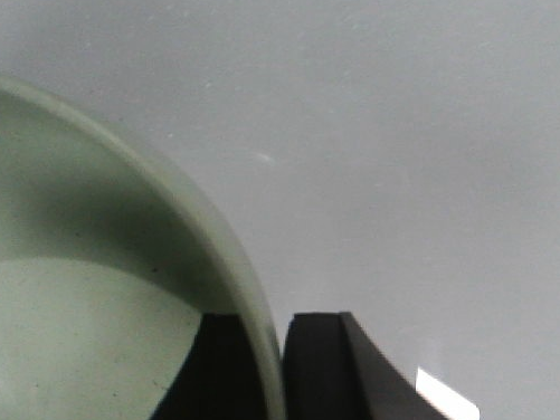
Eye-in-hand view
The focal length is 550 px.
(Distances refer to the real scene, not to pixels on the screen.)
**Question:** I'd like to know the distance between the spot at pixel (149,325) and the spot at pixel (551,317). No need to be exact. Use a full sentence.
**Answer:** The vector from the spot at pixel (149,325) to the spot at pixel (551,317) has a length of 13 centimeters.

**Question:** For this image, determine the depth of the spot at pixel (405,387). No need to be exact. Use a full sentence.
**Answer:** Relative to the camera, the spot at pixel (405,387) sits at a depth of 9 centimeters.

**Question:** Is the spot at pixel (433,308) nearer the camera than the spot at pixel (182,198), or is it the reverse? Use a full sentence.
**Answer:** Of the spot at pixel (433,308) and the spot at pixel (182,198), the lower depth value goes to the spot at pixel (182,198).

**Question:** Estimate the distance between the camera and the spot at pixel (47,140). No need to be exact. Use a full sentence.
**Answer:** The z-distance from the camera to the spot at pixel (47,140) is 14 centimeters.

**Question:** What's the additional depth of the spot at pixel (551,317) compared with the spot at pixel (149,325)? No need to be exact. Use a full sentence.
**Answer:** Measured from the camera, the spot at pixel (551,317) sits behind the spot at pixel (149,325) by 4 centimeters.

